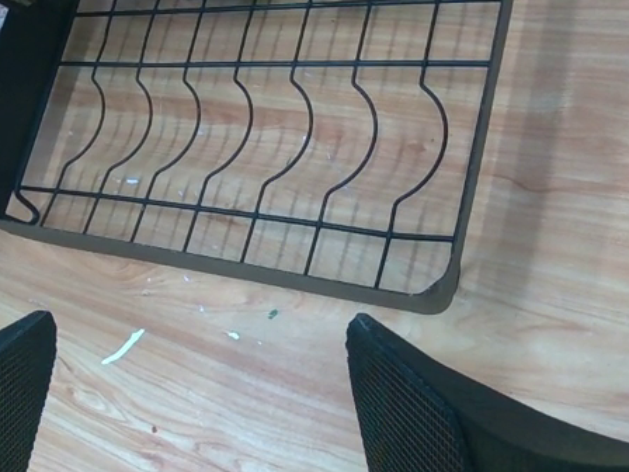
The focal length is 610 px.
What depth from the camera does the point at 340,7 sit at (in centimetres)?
36.4

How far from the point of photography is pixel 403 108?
13.36 inches

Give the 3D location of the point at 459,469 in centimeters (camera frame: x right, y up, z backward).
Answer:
(1.9, -3.1, -8.2)

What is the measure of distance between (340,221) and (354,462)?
0.123 metres

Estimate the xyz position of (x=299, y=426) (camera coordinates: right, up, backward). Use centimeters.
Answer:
(-0.8, -9.7, -30.9)

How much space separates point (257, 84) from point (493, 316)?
0.190m

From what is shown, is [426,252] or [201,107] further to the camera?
[201,107]

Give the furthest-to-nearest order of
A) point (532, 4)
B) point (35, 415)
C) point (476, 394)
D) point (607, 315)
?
point (532, 4) → point (607, 315) → point (35, 415) → point (476, 394)

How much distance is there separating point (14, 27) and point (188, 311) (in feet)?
0.694

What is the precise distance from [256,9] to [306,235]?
148 millimetres

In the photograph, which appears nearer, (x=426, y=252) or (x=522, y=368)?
(x=522, y=368)

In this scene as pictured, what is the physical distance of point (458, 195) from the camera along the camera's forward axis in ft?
1.045

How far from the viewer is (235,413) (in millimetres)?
319

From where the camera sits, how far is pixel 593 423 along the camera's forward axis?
0.908 feet

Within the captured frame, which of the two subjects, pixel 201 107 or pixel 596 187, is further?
pixel 201 107

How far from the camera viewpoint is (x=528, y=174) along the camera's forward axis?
0.314m

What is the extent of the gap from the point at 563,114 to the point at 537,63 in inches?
1.24

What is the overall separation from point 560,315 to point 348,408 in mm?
107

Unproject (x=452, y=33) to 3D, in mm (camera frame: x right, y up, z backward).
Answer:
(73, 110, -343)

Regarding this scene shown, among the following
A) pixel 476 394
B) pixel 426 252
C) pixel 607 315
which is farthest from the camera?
pixel 426 252

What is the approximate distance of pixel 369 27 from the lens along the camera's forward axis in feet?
1.171

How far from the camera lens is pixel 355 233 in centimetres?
32.6

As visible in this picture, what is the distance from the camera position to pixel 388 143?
0.336 meters
